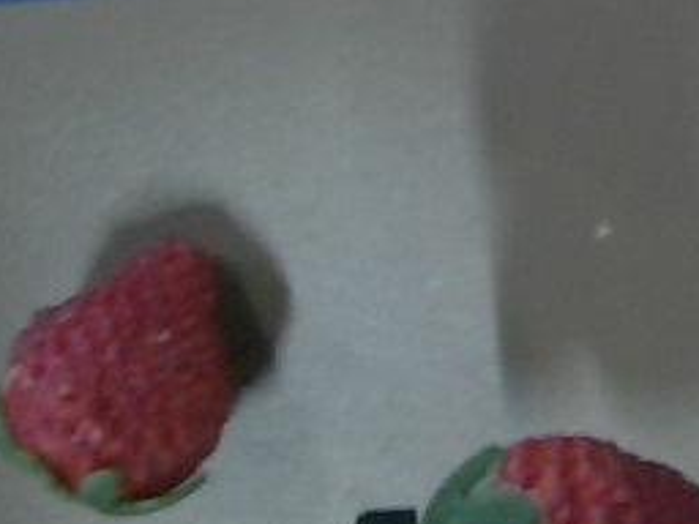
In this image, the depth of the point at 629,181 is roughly 16.8 cm.
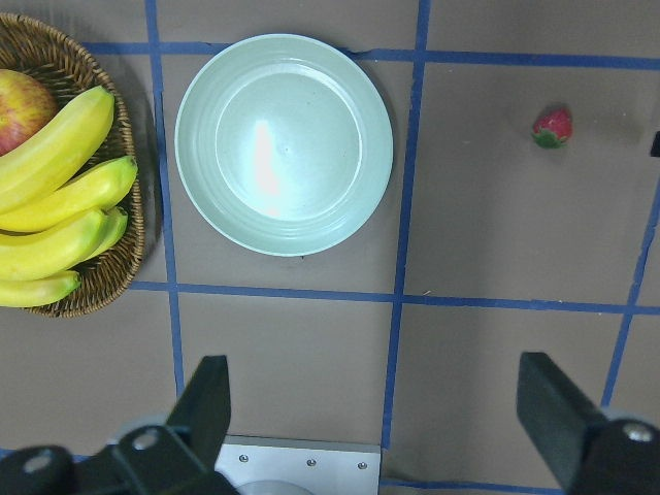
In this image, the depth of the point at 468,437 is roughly 55.7 cm.
